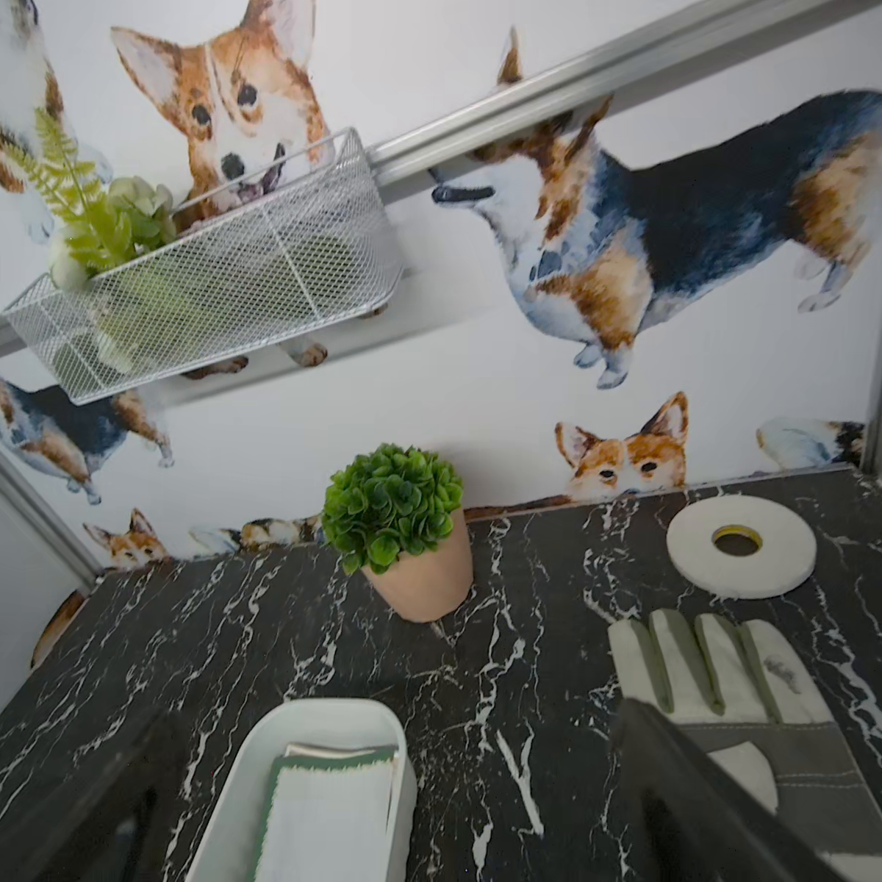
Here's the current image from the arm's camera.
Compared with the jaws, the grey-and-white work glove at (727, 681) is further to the right in the image.
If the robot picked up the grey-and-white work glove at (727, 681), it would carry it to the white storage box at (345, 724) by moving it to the left in the frame.
